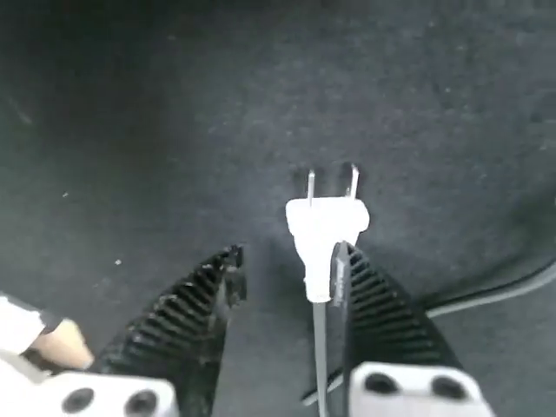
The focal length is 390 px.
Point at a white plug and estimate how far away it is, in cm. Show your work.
Pixel: (323, 221)
Edge pixels: (295, 242), (368, 223)
Span in the image = √((368 − 295)² + (242 − 223)²) = 75 px
True span ≈ 2.4 cm
Distance = focal length × true span / span in the image = 390 × 2.4 / 75 = 12.5 cm
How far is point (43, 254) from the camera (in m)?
0.157
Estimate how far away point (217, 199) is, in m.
0.132
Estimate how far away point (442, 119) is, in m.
0.107
